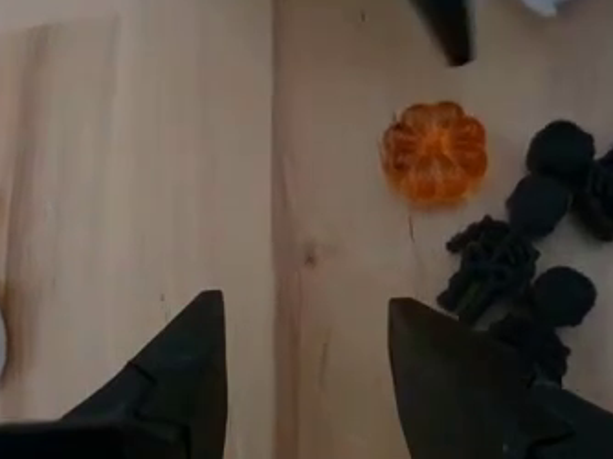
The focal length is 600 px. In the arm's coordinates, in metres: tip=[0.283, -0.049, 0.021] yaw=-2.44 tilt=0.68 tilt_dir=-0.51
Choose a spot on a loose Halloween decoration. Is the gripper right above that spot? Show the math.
Loose Halloween decoration: at (551, 219)
Going straight down, the gripper lands at: (364, 342)
Gap right in the picture ≈ 0.041 m
Gap up in the picture ≈ 0.022 m
Picture right, in the arm's axes = (cos(yaw), sin(yaw)) = (cos(-2.44), sin(-2.44)) = (-0.764, -0.645)
Picture up, in the arm's axes = (-sin(yaw), cos(yaw)) = (0.645, -0.764)
Move = gap right * picture right + gap up * picture up = 0.041 * (-0.764, -0.645) + 0.022 * (0.645, -0.764) = (-0.017, -0.043) m
New position = tip + move = (0.283, -0.049) + (-0.017, -0.043) = (0.266, -0.092) m
Distance to move = sqrt((-0.017)^2 + (-0.043)^2) = 0.046 m
Lined up (within 0.02 m)? 0.046 >= 0.02, so no
